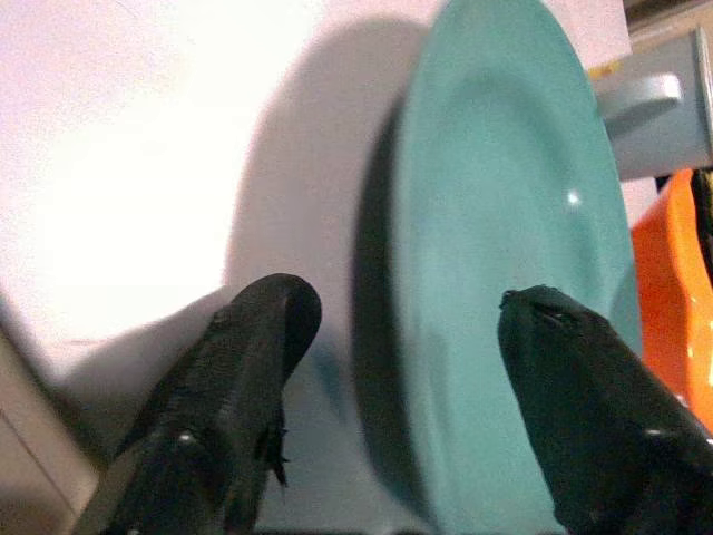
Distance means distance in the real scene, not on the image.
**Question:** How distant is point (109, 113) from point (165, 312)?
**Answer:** Around 3.8 centimeters.

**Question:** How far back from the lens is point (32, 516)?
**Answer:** 6.8 centimeters.

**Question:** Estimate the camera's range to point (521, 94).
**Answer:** Point (521, 94) sits about 17.3 centimeters away.

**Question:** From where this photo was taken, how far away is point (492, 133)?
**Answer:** Close to 16.9 centimeters.

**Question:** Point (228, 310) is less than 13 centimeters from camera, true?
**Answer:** yes

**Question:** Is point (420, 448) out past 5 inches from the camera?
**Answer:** no

